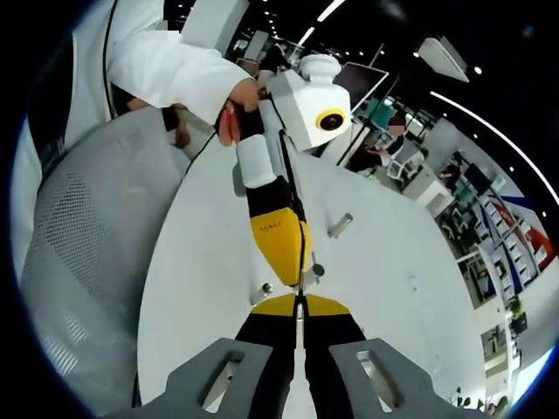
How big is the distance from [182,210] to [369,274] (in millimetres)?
391

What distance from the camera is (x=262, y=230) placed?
4.22 inches

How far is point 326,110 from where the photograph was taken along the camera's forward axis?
0.442 feet

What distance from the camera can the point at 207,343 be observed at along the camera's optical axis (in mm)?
170

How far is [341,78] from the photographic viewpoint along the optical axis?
2.284ft

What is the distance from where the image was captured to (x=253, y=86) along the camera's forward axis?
0.14m

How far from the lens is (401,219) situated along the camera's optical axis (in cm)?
61.4

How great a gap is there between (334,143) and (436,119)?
14.367 feet

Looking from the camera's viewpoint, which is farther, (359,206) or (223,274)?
(359,206)

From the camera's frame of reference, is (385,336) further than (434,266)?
No

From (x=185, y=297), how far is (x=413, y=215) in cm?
87.6

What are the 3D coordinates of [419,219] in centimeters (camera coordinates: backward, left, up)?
(-71.9, -60.8, -2.8)

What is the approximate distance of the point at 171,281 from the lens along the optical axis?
202mm

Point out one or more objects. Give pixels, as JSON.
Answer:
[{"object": "cotter pin", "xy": [300, 284]}]

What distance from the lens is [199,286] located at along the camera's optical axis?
0.712 ft

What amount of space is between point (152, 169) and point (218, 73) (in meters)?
0.20

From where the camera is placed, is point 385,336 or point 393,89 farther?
point 393,89

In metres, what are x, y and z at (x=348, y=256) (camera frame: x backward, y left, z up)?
(-0.374, -0.125, -0.091)
